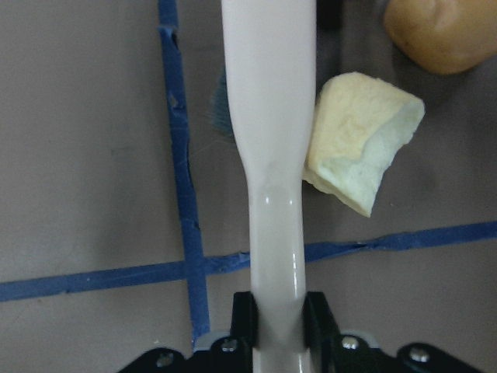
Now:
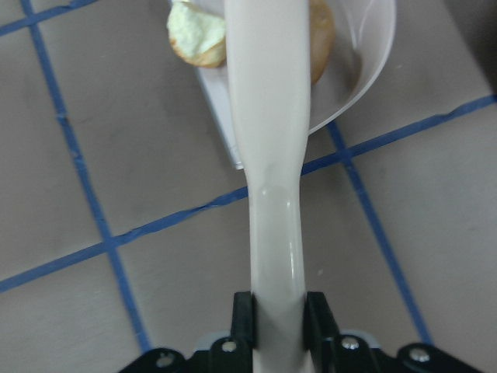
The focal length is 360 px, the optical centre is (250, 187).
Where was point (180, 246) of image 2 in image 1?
hidden
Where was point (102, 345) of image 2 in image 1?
out of view
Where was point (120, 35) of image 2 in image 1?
out of view
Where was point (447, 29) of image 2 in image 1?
out of view
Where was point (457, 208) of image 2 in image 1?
out of view
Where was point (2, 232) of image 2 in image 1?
[20, 203]
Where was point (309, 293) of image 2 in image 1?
on the gripper
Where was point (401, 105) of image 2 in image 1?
out of view
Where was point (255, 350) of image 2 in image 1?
on the gripper
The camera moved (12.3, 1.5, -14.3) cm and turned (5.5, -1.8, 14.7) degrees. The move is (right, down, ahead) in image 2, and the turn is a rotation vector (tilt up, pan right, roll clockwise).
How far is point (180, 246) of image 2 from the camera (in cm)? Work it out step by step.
In image 1: hidden, so can't triangulate
Depth: about 33.3 cm
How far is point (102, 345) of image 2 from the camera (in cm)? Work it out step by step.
In image 1: out of view, so can't triangulate
Depth: about 32.3 cm
